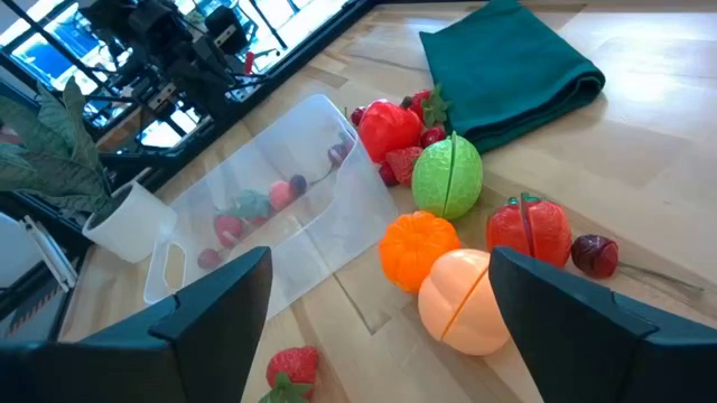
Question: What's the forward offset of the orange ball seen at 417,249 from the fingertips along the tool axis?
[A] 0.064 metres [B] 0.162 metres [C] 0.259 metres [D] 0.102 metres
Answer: D

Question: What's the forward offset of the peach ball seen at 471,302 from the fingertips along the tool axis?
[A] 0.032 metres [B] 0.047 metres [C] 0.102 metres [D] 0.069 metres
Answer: B

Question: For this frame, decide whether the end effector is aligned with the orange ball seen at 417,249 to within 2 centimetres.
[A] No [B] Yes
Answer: A

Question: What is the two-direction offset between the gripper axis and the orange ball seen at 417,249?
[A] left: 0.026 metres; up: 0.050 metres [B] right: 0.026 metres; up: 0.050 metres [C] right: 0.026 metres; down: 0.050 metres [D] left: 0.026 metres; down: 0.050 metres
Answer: C

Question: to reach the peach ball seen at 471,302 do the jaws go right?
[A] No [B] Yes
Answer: B

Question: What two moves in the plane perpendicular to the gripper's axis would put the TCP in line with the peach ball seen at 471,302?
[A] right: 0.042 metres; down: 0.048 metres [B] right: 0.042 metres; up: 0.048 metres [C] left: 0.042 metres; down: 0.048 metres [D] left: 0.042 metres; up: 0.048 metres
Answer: A

